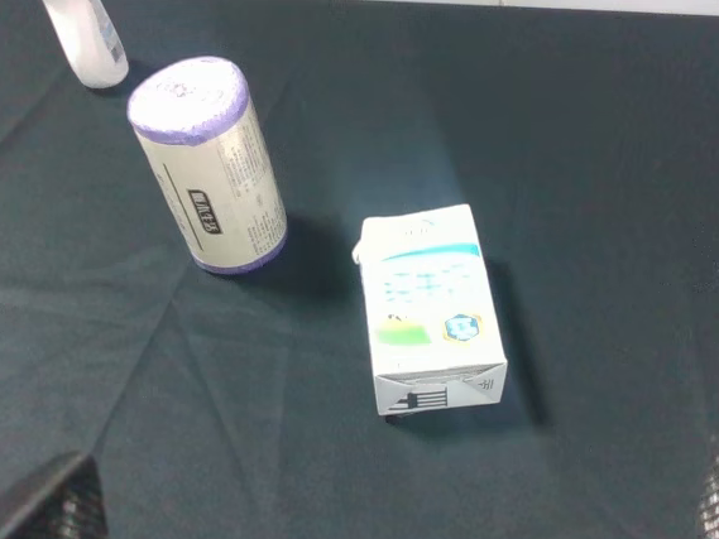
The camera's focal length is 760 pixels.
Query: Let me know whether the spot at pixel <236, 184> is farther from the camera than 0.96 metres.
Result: no
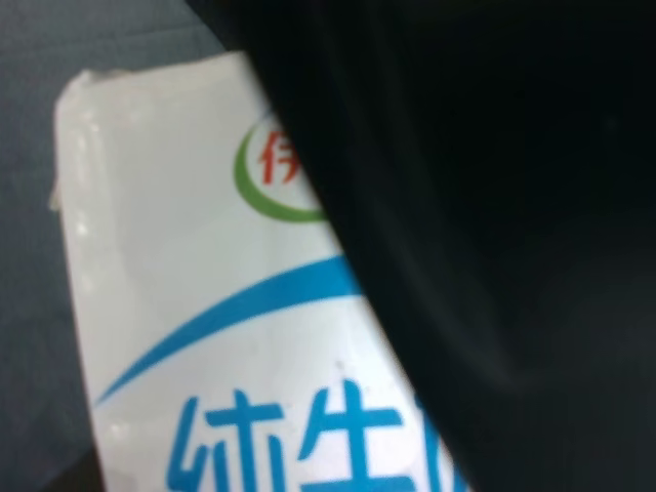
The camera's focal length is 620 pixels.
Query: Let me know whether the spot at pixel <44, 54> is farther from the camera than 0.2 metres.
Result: yes
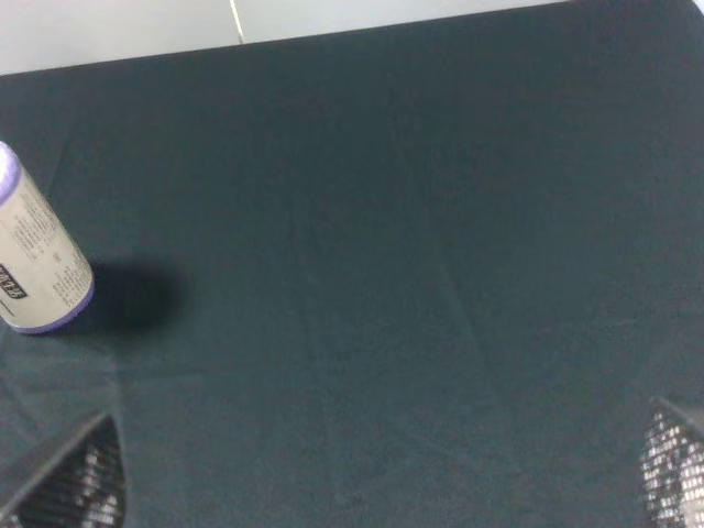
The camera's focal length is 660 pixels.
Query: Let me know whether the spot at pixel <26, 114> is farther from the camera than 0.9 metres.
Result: no
